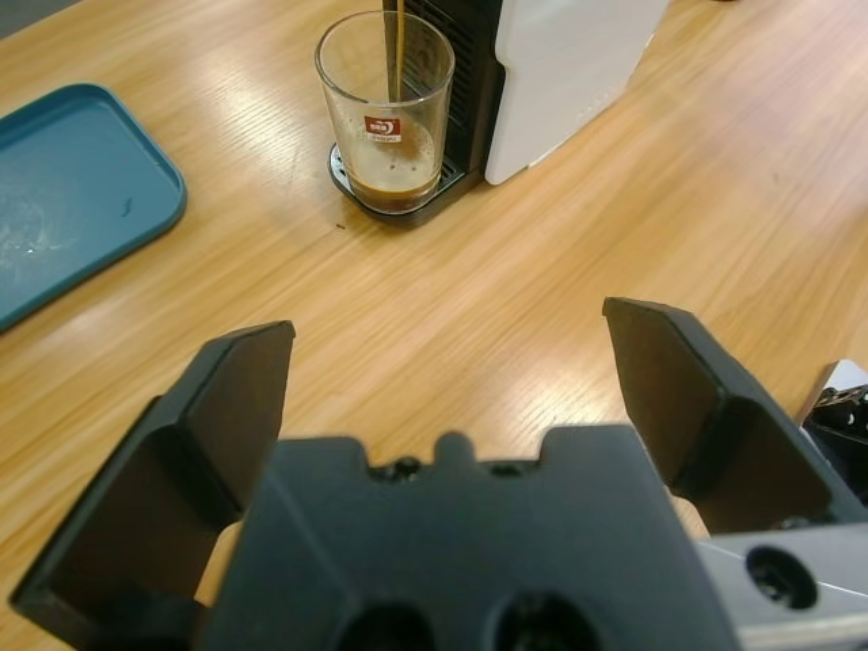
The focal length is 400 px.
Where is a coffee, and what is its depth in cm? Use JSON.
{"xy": [391, 178], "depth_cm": 25.0}
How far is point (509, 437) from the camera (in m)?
0.26
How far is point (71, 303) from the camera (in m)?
0.26
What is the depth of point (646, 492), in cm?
4.9
